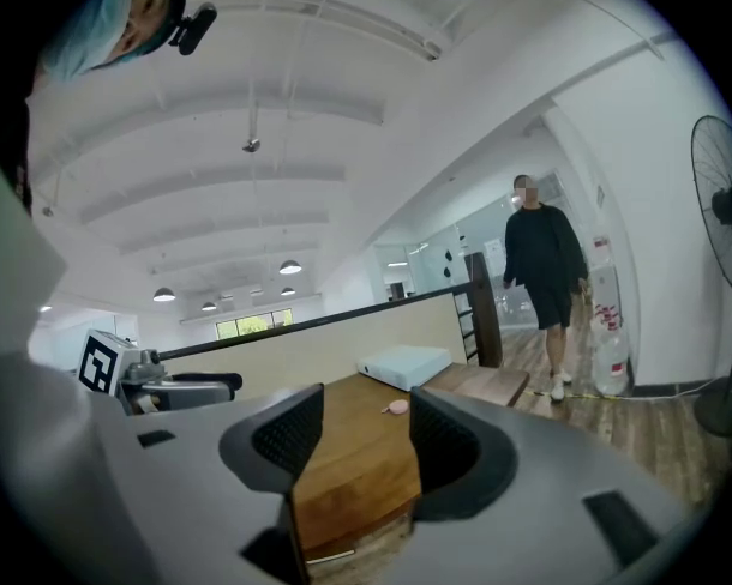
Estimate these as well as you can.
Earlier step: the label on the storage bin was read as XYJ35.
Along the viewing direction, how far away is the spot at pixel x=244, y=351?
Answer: Maybe 0.60 m.
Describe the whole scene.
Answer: A gripper with dark textured fingertips is open over a wooden table in a bright white office with an arched, beamed ceiling. A pale box and a small pink object sit on the table, and a low partition runs behind it. A person in dark clothes stands on the wood floor to the right, near large clear bottles and a black fan.
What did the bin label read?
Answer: XYJ35
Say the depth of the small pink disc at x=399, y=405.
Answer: Close to 0.44 m.
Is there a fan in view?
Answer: Yes, at the right edge.
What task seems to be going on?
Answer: Possibly picking up a small item from a wooden table.
